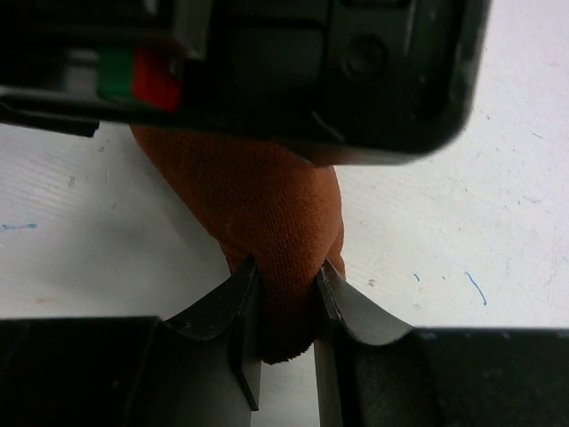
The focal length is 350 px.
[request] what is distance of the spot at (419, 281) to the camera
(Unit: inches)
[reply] 8.4 in
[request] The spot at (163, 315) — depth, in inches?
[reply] 6.7 in
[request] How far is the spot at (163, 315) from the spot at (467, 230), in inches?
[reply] 7.7 in
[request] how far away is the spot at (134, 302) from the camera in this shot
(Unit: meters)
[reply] 0.169 m
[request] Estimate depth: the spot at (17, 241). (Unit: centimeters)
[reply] 16.2 cm
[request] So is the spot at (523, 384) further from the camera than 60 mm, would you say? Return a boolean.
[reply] False
